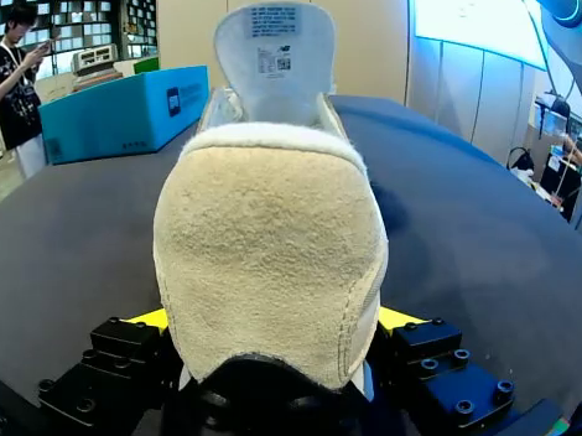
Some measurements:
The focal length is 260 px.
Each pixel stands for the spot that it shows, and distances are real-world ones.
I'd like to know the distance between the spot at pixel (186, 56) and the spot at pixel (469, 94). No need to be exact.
roughly 274 cm

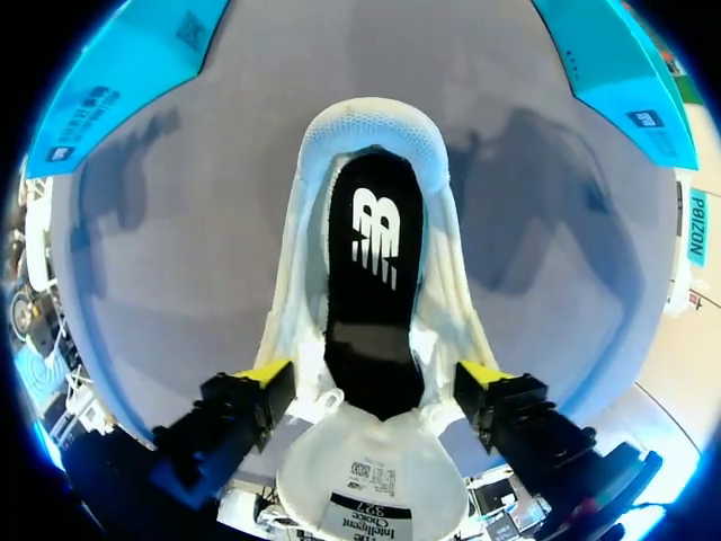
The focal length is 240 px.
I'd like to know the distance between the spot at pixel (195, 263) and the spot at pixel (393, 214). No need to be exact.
roughly 18 cm

